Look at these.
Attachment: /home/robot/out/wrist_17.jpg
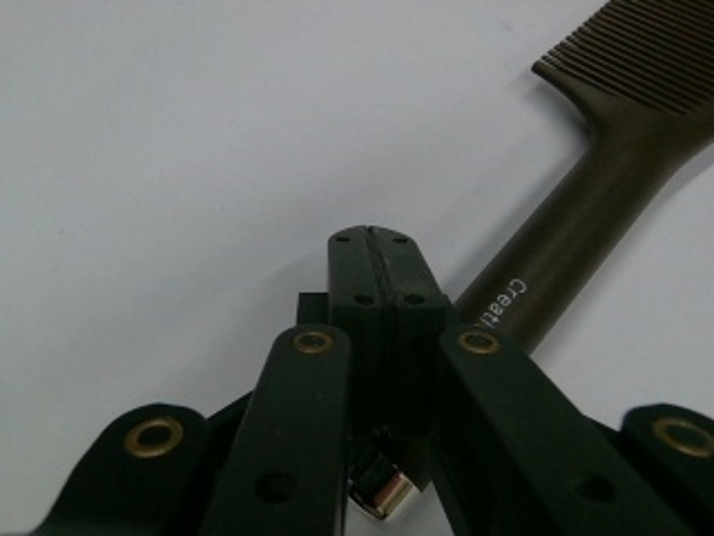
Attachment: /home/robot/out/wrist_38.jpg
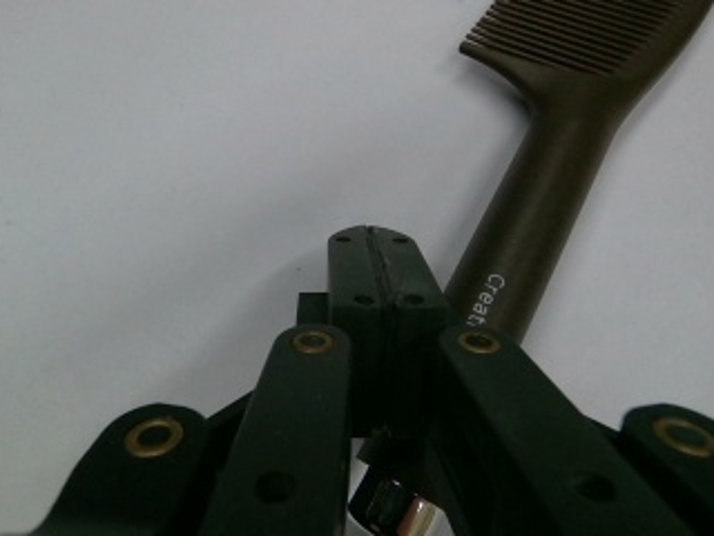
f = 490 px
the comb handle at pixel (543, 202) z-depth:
11.3 centimetres
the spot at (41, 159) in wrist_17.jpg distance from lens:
13.5 centimetres
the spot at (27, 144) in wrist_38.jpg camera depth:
13.2 centimetres
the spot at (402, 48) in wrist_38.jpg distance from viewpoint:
14.1 centimetres
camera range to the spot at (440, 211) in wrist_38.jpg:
12.5 centimetres
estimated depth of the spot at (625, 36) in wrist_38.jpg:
13.2 centimetres
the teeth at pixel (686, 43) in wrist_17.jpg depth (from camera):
13.6 centimetres
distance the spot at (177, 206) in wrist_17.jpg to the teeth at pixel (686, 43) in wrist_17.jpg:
14.6 centimetres
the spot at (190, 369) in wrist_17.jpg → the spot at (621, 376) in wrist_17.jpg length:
10.0 centimetres
